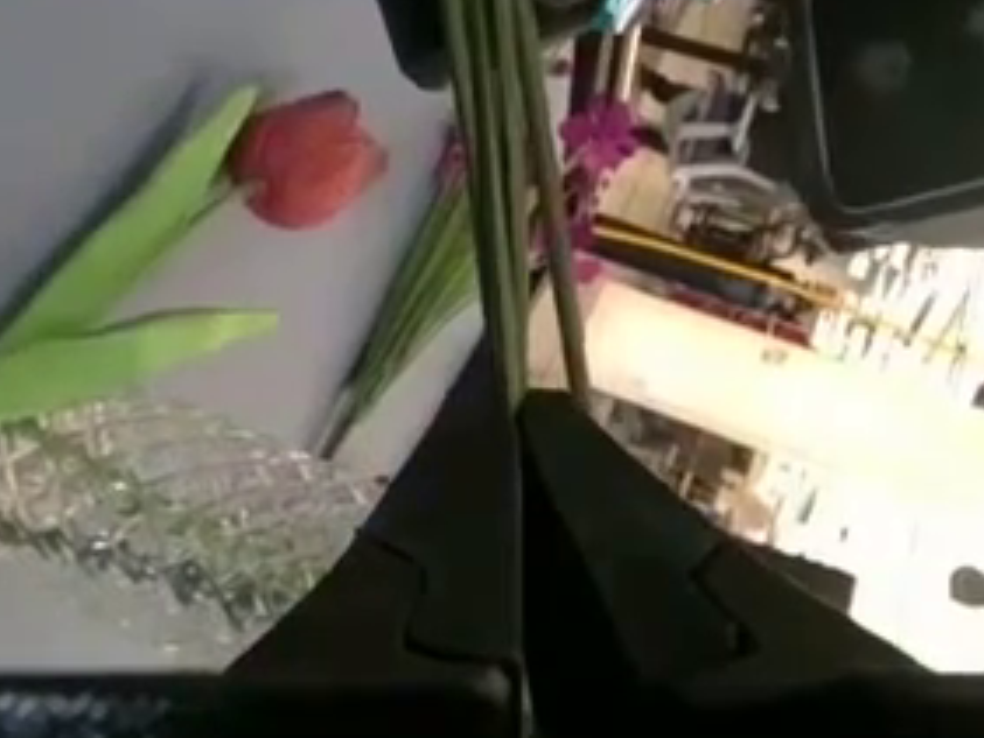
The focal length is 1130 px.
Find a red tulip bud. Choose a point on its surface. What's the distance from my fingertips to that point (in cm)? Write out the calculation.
Where the fingertips would meet: at (514, 442), depth ≈ 10.9 cm
Red tulip bud: at (306, 159), depth ≈ 30.9 cm
Ahead = object depth − fingertip depth = 30.9 − 10.9 = 20.0 cm
Right of the fingertips ≈ -3.7 cm
Down from the fingertips ≈ -4.3 cm
Straight-line distance = √(ahead² + right² + down²) = √(20.0² + (-3.7)² + (-4.3)²) = 20.8 cm
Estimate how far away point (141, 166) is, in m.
0.287
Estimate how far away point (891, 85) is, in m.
0.167
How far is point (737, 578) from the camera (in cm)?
6.8
